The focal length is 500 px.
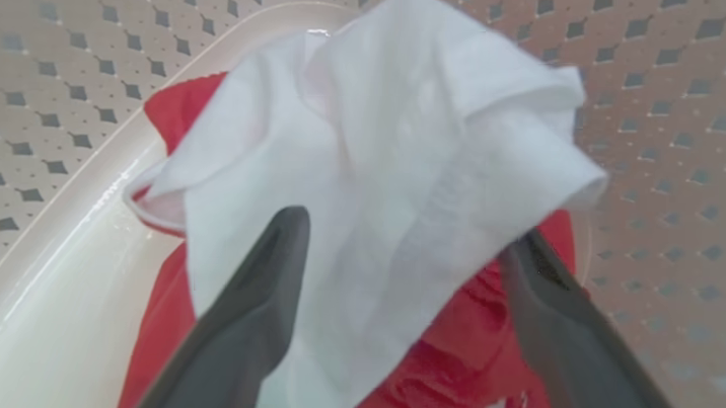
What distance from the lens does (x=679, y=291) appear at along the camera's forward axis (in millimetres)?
135

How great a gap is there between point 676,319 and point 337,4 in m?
0.166

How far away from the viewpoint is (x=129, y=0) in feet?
0.542

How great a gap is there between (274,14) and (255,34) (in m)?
0.011

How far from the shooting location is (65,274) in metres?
0.201

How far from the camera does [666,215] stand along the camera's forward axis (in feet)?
0.476

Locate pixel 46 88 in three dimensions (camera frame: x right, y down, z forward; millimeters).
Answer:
(-101, -37, 167)

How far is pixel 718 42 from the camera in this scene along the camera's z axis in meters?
0.114

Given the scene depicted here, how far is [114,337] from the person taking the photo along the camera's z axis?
0.656ft

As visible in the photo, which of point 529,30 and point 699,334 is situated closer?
point 699,334

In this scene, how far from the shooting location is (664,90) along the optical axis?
0.134 meters

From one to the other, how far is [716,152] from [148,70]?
19.3 cm

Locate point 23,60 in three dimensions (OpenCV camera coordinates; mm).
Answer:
(-100, -43, 154)

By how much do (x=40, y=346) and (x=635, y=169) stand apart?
0.226 metres

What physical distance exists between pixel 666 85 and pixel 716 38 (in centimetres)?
2.1

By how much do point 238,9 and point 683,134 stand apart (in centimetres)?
16.5

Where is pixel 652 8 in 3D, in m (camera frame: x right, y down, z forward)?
(0.077, -0.053, 0.122)

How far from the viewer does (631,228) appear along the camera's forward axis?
0.525 feet

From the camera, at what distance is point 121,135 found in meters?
0.199
